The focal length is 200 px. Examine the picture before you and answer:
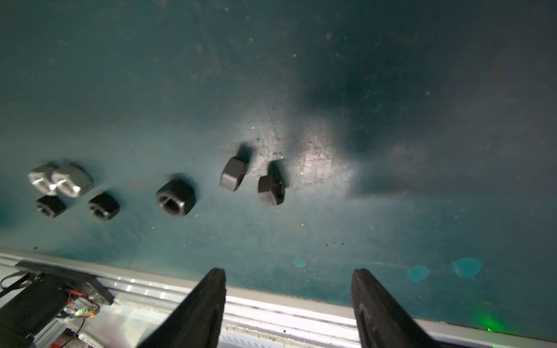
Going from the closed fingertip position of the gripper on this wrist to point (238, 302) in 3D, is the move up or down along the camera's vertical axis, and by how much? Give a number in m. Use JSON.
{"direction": "down", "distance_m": 0.089}

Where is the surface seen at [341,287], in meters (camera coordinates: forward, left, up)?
(0.163, -0.049, -0.091)

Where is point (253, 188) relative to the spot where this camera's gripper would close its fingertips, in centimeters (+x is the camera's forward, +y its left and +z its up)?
(3.9, 2.1, 3.9)

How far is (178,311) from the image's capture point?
0.215 ft

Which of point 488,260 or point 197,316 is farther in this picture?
point 488,260

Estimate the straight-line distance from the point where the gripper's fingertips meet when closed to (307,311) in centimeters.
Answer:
12.7

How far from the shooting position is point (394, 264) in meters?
0.135

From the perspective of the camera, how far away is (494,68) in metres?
0.075

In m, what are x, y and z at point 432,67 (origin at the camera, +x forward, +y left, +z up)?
(0.079, -0.060, 0.039)

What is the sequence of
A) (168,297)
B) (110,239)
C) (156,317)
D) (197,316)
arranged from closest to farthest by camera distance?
(197,316) → (110,239) → (168,297) → (156,317)

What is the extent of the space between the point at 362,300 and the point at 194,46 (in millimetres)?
137

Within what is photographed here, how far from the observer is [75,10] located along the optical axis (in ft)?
0.345

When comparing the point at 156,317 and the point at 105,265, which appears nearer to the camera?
the point at 105,265

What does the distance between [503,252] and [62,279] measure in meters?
0.525

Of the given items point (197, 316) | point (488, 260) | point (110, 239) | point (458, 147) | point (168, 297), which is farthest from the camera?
point (168, 297)

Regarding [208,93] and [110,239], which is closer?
[208,93]

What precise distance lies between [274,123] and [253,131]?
0.014 metres

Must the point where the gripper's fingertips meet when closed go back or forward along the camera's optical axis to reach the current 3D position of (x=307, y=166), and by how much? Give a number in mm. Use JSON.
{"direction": "forward", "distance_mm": 20}

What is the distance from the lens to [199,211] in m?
0.161

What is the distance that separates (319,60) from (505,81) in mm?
72

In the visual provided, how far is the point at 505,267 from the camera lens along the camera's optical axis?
4.54 inches

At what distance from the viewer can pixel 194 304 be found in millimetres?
68

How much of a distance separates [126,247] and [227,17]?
255 millimetres

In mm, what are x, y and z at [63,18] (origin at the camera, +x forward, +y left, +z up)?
(109, 123, 79)

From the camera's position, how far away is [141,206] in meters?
0.179

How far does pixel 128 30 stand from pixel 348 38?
0.113 metres

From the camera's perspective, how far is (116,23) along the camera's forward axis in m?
0.103
